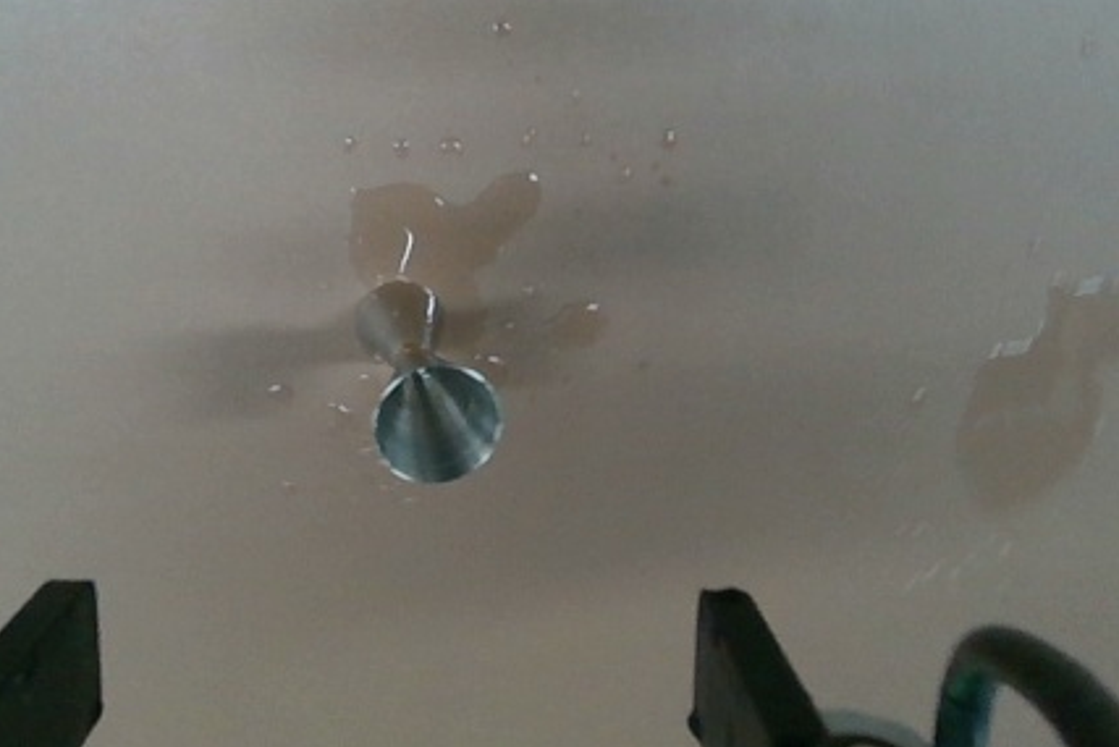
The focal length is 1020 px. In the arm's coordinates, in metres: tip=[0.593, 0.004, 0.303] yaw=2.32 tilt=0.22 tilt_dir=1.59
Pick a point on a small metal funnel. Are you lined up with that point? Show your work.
Small metal funnel: pixel (438, 425)
Spot straight below the gripper: (322, 234)
Error right in the picture ≈ 0.037 m
Error up in the picture ≈ -0.053 m
Picture right, in the arm's axes = (cos(yaw), sin(yaw)) = (cos(2.32), sin(2.32)) = (-0.681, 0.732)
Picture up, in the arm's axes = (-sin(yaw), cos(yaw)) = (-0.732, -0.681)
Move = error right * picture right + error up * picture up = 0.037 * (-0.681, 0.732) + (-0.053) * (-0.732, -0.681) = (0.014, 0.063) m
Target = tip + move = (0.593, 0.004) + (0.014, 0.063) = (0.607, 0.067) m
Length of the move = sqrt(0.014^2 + 0.063^2) = 0.065 m
Lined up (within 0.02 m)? 0.065 >= 0.02, so no
